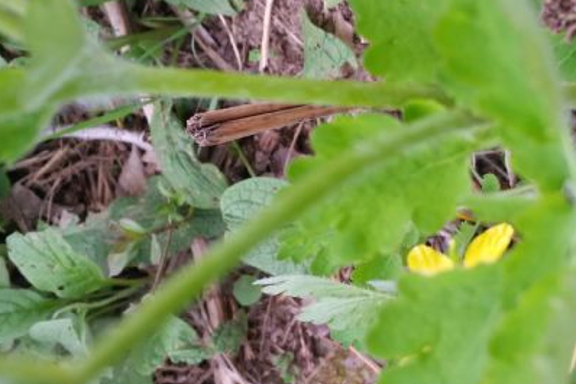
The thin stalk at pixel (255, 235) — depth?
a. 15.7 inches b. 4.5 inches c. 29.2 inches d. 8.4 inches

d. 8.4 inches

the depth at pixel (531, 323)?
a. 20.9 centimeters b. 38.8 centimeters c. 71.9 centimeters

a. 20.9 centimeters

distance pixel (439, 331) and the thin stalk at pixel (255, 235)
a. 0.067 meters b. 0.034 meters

b. 0.034 meters

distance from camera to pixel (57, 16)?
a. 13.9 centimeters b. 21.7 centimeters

b. 21.7 centimeters

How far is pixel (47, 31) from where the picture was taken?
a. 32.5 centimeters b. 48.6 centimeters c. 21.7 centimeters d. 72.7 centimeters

c. 21.7 centimeters

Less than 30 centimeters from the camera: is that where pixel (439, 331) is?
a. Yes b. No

a. Yes

